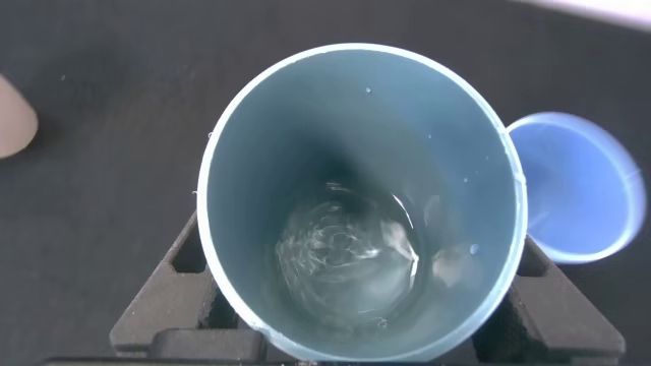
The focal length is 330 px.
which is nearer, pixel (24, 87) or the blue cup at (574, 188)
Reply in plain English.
In the comparison between pixel (24, 87) and the blue cup at (574, 188), the closer to the camera is the blue cup at (574, 188).
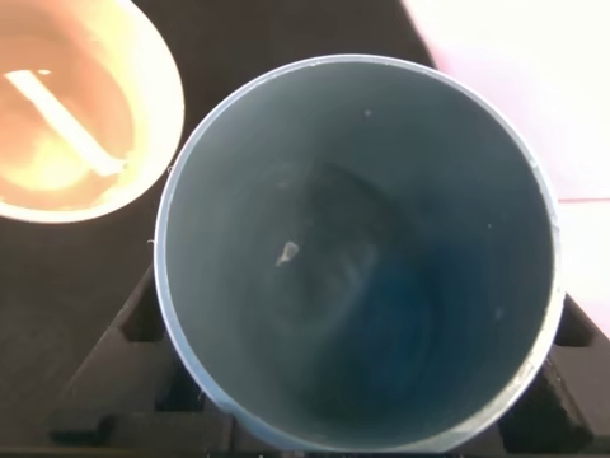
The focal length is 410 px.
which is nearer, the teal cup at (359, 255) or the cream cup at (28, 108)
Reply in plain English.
In the comparison between the teal cup at (359, 255) and the cream cup at (28, 108), the closer to the camera is the teal cup.
